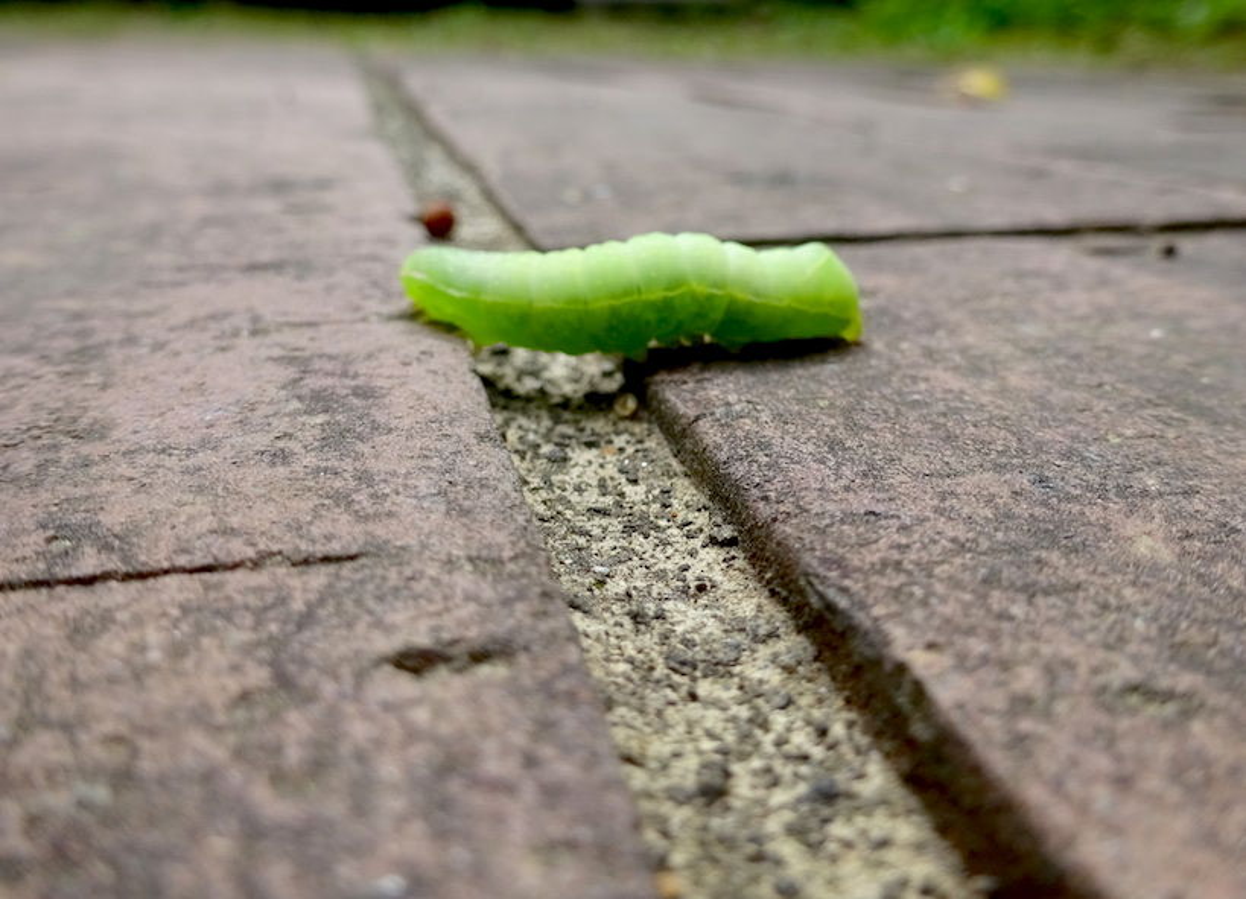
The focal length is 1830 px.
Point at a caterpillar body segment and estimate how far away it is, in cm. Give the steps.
Position in the image: (635, 294)
Edge pixels: (406, 289), (854, 294)
Apparent span = sqrt((854 - 406)**2 + (294 - 289)**2) = 448 px
Physical span ~ 5.2 cm
Distance = focal length * physical span / apparent span = 1830 * 5.2 / 448 = 21.2 cm
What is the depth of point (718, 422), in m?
0.19
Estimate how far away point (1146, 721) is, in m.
0.14
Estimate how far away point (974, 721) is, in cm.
14.2
